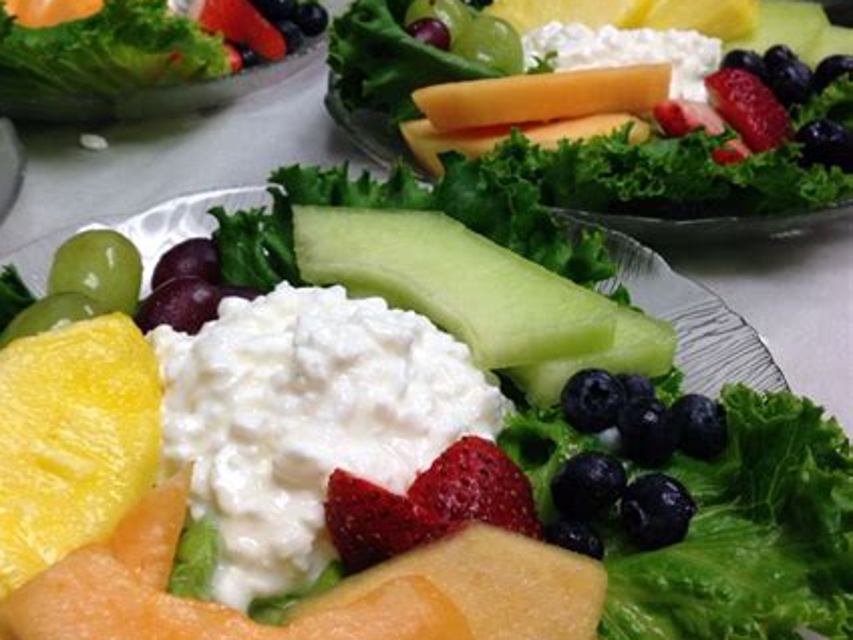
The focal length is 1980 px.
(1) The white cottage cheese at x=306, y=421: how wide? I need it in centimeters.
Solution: About 8.8 cm.
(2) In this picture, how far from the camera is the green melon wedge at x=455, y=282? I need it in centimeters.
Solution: 64.6 cm from the camera.
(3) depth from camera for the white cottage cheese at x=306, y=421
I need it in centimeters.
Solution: Close to 58.1 cm.
